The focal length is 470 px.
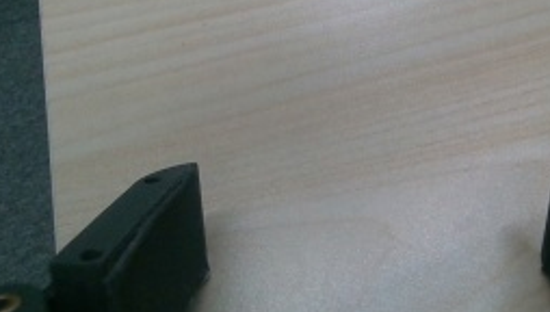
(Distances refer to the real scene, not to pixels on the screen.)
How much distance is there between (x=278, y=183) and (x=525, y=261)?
59 mm

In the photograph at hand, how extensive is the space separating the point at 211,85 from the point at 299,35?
0.03m

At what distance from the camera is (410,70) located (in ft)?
0.42

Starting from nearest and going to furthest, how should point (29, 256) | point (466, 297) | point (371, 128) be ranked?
point (466, 297) < point (371, 128) < point (29, 256)

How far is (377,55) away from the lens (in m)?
0.13

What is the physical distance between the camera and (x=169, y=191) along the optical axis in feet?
0.26

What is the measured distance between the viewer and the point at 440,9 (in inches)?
5.41

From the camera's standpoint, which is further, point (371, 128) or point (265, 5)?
point (265, 5)

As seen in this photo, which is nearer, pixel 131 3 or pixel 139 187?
pixel 139 187

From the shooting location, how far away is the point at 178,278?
0.261 ft

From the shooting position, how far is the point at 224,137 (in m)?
0.12

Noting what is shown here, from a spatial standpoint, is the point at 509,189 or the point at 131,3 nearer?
the point at 509,189

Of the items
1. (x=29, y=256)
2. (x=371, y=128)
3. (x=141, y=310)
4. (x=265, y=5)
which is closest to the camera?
(x=141, y=310)

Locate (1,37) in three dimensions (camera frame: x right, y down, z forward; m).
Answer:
(-0.627, -0.272, 1.162)

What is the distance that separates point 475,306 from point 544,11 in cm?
9.4

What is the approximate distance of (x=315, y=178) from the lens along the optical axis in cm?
11.3

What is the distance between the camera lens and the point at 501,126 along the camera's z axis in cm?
11.5

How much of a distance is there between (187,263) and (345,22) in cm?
8.7

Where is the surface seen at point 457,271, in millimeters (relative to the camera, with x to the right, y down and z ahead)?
(40, 25, 98)

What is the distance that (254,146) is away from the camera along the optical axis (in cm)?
11.9

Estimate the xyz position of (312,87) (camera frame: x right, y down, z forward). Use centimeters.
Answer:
(1.0, -1.8, 12.7)

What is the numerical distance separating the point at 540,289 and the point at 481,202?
2.2 cm

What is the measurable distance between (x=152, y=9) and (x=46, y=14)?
3.2cm
